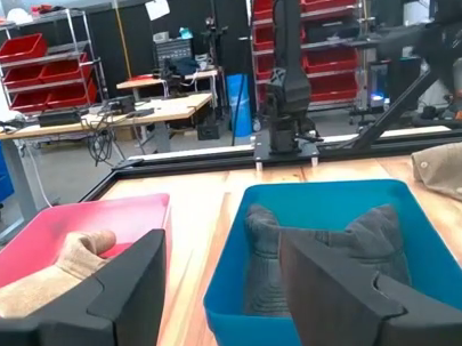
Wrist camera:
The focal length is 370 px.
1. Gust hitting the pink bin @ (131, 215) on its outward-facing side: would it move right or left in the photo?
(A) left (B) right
(B)
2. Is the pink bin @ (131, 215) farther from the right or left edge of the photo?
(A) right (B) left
(A)
